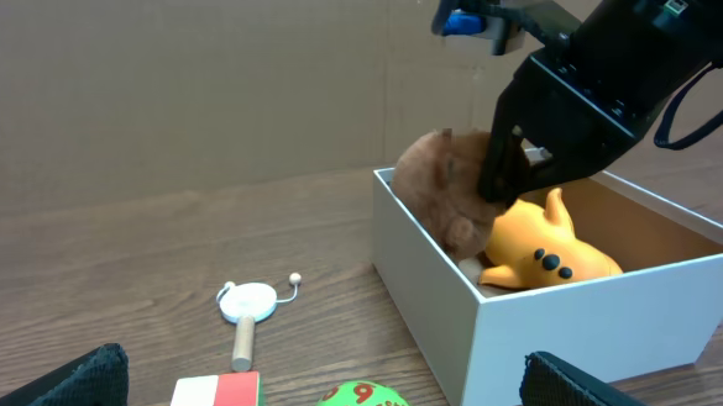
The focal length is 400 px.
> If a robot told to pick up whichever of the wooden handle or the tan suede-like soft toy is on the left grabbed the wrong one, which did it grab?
the tan suede-like soft toy
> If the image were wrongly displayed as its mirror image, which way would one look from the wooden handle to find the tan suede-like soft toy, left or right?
left
